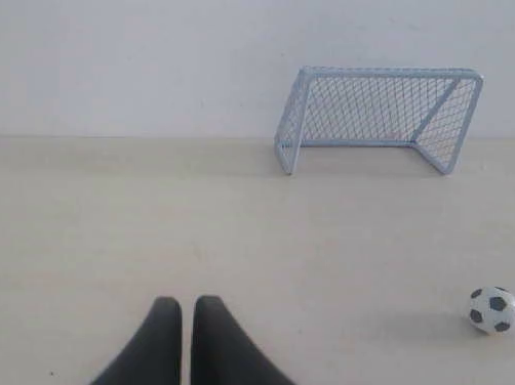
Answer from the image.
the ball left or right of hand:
right
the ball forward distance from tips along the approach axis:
8.8 in
